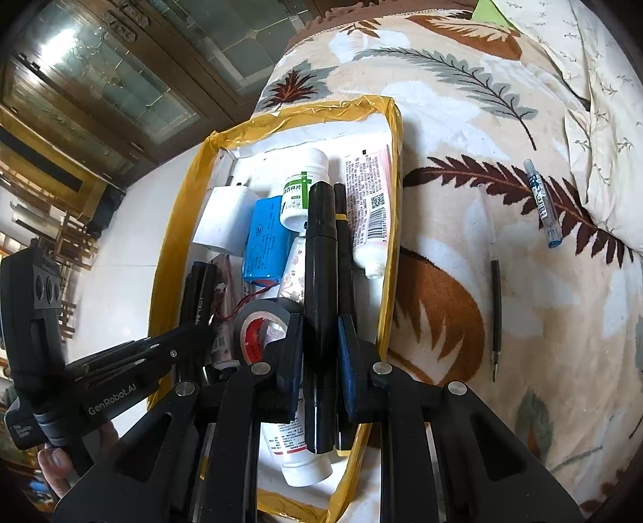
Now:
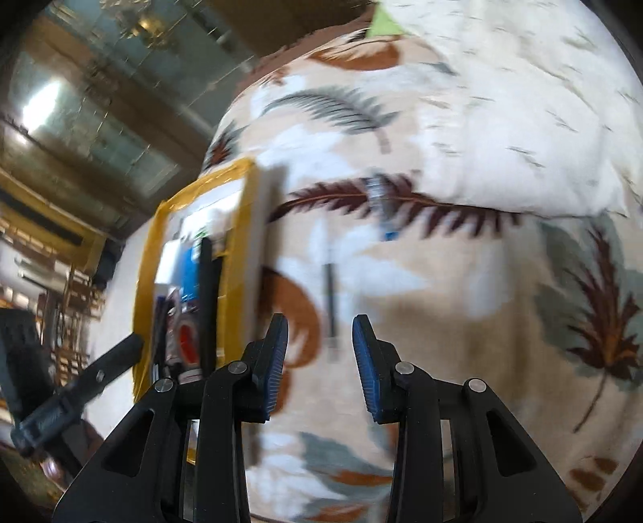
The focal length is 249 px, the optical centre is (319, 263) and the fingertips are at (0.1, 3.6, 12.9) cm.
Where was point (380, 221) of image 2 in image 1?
[543, 224]
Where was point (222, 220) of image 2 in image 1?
[332, 168]
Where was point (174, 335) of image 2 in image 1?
[228, 326]
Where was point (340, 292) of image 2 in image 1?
[506, 297]
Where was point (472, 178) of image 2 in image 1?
[619, 211]
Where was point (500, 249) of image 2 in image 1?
[622, 278]
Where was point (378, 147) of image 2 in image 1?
[529, 141]
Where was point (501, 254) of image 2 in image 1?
[622, 283]
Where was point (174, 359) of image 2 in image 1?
[226, 363]
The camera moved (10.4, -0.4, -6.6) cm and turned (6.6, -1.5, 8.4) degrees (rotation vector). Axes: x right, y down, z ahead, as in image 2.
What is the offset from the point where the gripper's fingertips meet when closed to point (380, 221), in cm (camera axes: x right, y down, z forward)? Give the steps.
In image 1: (543, 224)
Lens distortion: too large to triangulate
Depth by eye ~ 18.0 cm
Right of the camera ~ 4.6 cm
Down from the camera ~ -3.1 cm
Offset = (right, down, depth) - fingertips = (4.6, -3.1, 18.0) - (0.1, 3.6, 12.9) = (4.5, -6.7, 5.1) cm
Is that point where the fingertips would close? no
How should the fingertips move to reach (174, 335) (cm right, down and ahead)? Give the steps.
In image 1: (228, 326)
Lens distortion: too large to triangulate
Depth by eye ~ 23.2 cm
Right of the camera ~ -16.0 cm
Down from the camera ~ 8.0 cm
Offset = (right, down, depth) - fingertips = (-16.0, 8.0, 23.2) - (0.1, 3.6, 12.9) = (-16.1, 4.4, 10.3) cm
Is that point where the fingertips would close? no
